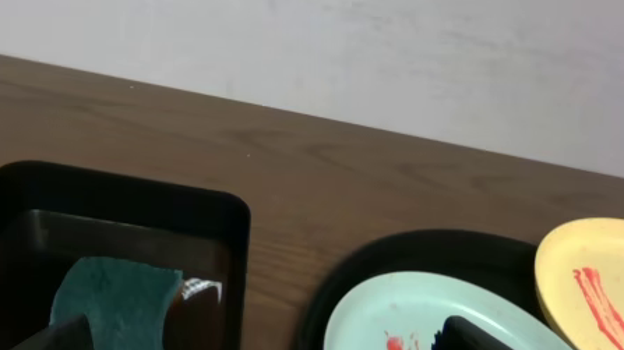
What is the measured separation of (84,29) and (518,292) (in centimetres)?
54.9

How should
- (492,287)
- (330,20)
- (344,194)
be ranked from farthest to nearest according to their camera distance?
(330,20), (344,194), (492,287)

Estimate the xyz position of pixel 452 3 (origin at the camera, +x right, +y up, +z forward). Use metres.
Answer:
(0.163, 0.200, 0.548)

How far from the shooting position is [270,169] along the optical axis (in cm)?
47.5

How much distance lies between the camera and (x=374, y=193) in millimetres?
483

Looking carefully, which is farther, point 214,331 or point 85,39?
point 85,39

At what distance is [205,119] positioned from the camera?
1.760 ft

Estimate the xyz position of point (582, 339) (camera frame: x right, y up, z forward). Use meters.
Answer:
(0.198, -0.121, 0.351)

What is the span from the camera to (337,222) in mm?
423

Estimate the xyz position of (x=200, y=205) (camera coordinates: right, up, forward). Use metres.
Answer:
(-0.087, -0.024, 0.345)

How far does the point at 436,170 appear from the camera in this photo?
562 mm

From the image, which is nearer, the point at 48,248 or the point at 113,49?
the point at 48,248

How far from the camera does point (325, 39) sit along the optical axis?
0.56 meters

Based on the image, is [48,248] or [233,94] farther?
[233,94]

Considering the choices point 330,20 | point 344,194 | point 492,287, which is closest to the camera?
point 492,287

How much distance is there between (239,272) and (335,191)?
169 mm

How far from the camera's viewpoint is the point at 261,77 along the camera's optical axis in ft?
1.90

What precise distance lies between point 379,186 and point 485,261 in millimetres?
137

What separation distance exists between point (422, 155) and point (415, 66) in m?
0.11

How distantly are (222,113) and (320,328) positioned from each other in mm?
334

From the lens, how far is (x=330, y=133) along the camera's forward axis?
1.905 feet

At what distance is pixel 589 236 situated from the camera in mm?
421

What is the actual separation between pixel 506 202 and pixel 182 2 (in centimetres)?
44.1
